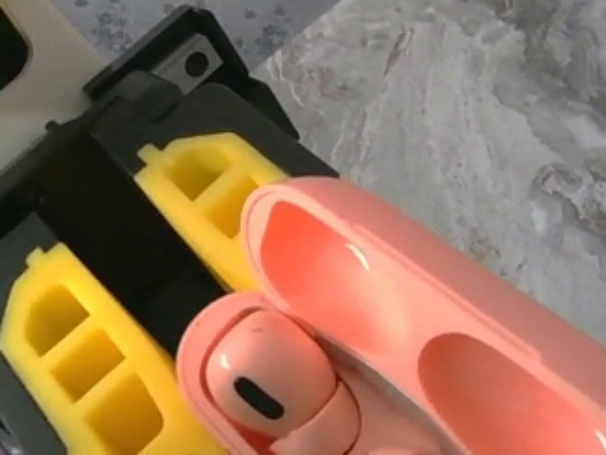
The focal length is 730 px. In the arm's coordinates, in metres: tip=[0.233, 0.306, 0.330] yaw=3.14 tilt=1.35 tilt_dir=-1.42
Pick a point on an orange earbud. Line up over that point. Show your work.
Orange earbud: pixel (273, 381)
Where the gripper would land: (227, 406)
Gap right in the picture: about 0.007 m
Gap up in the picture: about 0.001 m
Picture right, in the arm's axes = (cos(yaw), sin(yaw)) = (cos(3.14), sin(3.14)) = (-1.000, 0.002)
Picture up, in the arm's axes = (-sin(yaw), cos(yaw)) = (-0.002, -1.000)
Move = gap right * picture right + gap up * picture up = 0.007 * (-1.000, 0.002) + 0.001 * (-0.002, -1.000) = (-0.007, -0.001) m
Goal = tip + move = (0.233, 0.306) + (-0.007, -0.001) = (0.226, 0.305) m
Length of the move = sqrt((-0.007)^2 + (-0.001)^2) = 0.007 m
Lined up already (within 0.02 m)? 0.007 < 0.02, so yes
